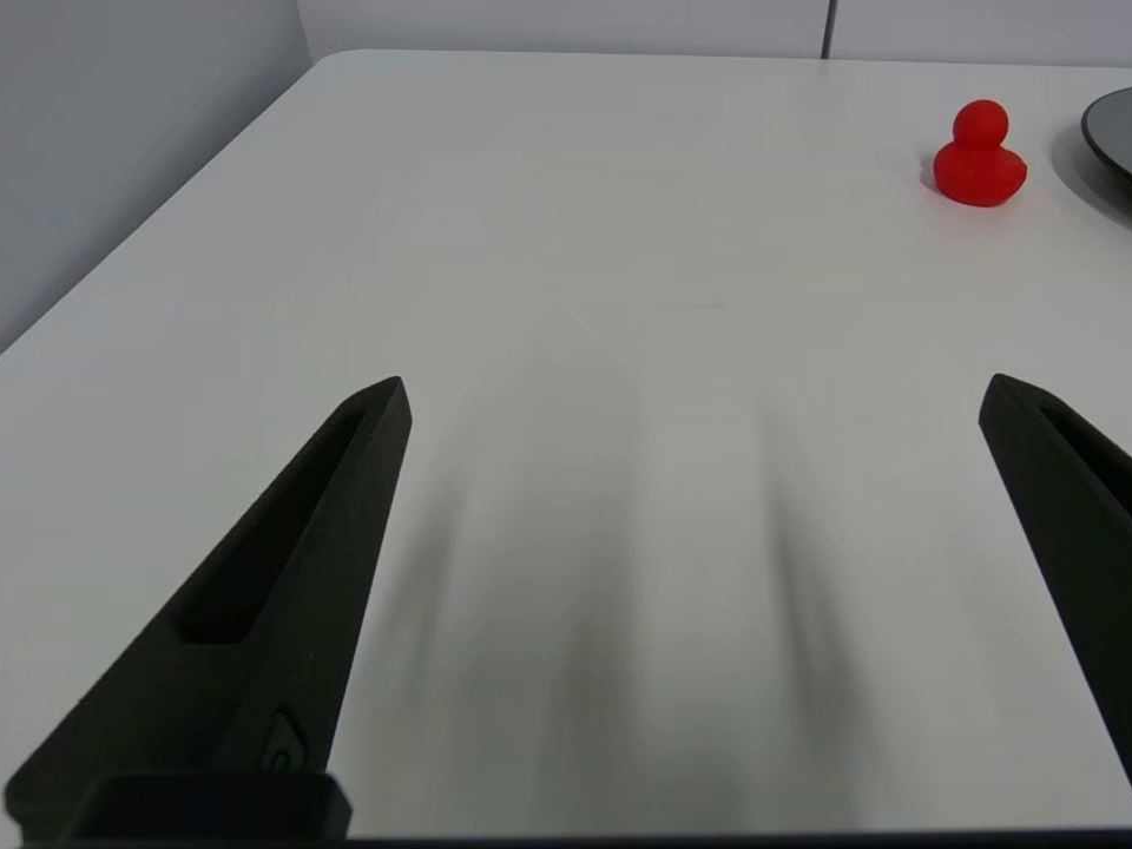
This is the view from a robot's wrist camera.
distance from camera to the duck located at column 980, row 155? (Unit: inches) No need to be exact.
The duck located at column 980, row 155 sits about 15 in away.
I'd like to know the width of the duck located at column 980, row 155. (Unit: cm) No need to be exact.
About 4 cm.
